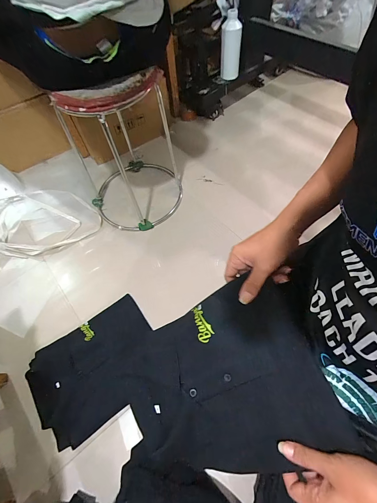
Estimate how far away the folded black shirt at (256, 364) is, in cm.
42.3
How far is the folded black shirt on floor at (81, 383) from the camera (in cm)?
69.7
